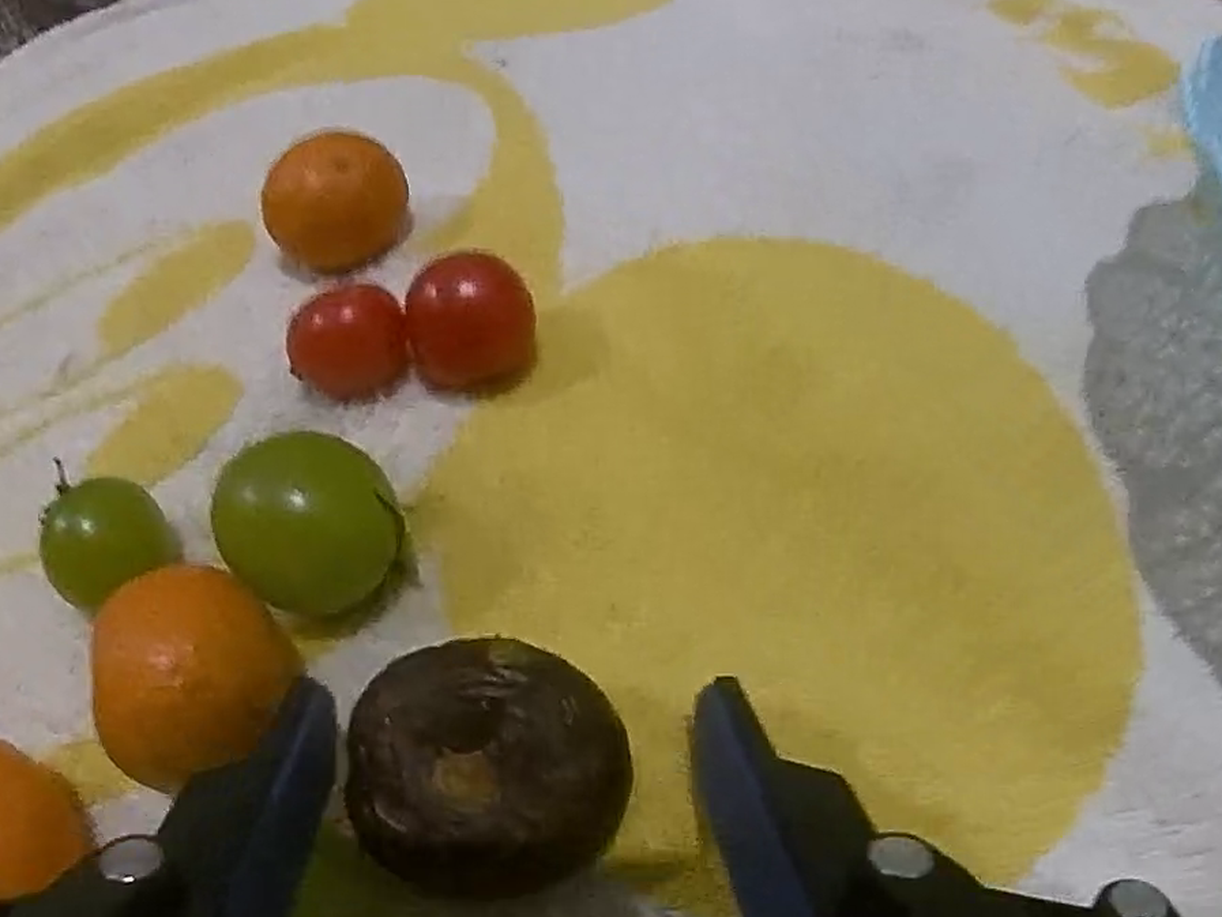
Suppose the camera faces due south. Is the orange fruit at column 195, row 668 on the east or west side of the dark brown round fruit at column 491, row 760? Answer: east
If the dark brown round fruit at column 491, row 760 got shoved toward the orange fruit at column 195, row 668, would it move to the right from the camera's view? Answer: no
